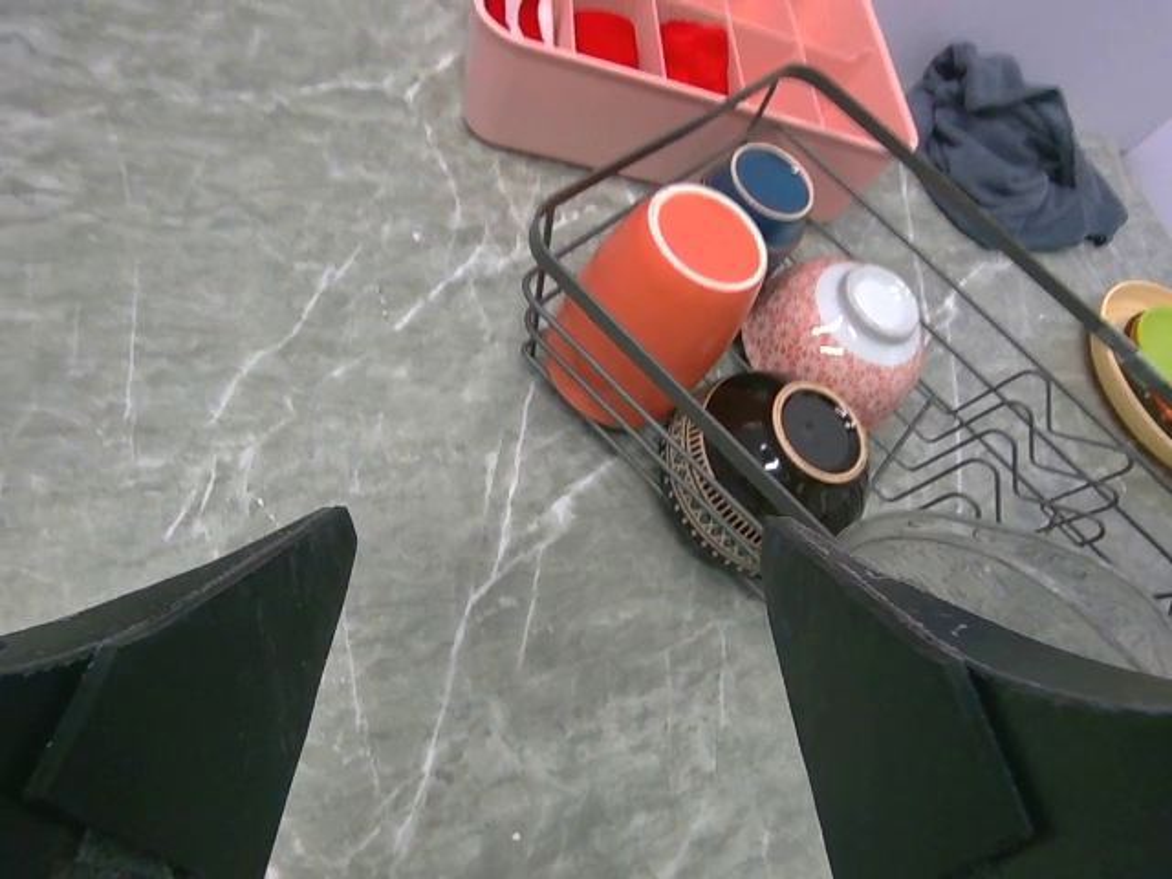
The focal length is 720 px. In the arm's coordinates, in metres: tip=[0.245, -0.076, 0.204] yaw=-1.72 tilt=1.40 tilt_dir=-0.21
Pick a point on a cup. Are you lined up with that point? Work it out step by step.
Cup: pixel (762, 178)
Spot straight below the gripper: (415, 688)
Gap right in the picture ≈ 0.132 m
Gap up in the picture ≈ 0.246 m
Picture right, in the arm's axes = (cos(yaw), sin(yaw)) = (cos(-1.72), sin(-1.72)) = (-0.149, -0.989)
Picture up, in the arm's axes = (-sin(yaw), cos(yaw)) = (0.989, -0.149)
Move = gap right × picture right + gap up × picture up = 0.132 × (-0.149, -0.989) + 0.246 × (0.989, -0.149) = (0.224, -0.167) m
Goal = tip + move = (0.245, -0.076) + (0.224, -0.167) = (0.469, -0.243) m
Length of the move = √(0.224² + (-0.167)²) = 0.279 m
Lined up (within 0.02 m)? 0.279 ≥ 0.02, so no
